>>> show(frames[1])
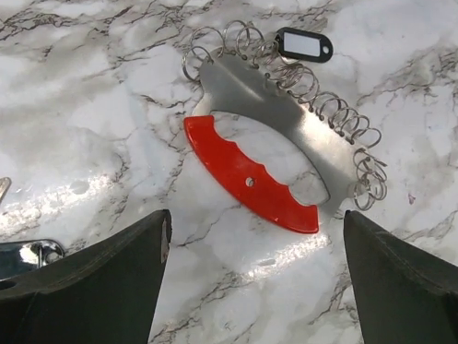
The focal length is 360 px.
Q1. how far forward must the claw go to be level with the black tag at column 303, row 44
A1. 16.7 cm.

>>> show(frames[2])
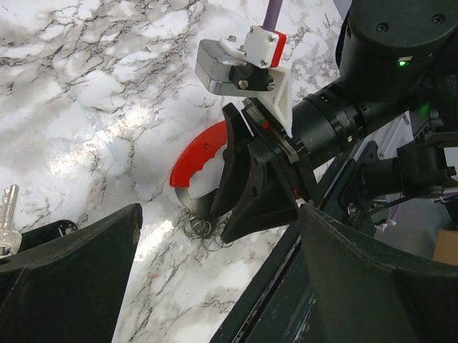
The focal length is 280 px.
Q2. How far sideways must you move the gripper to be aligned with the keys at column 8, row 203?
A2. 15.6 cm left.

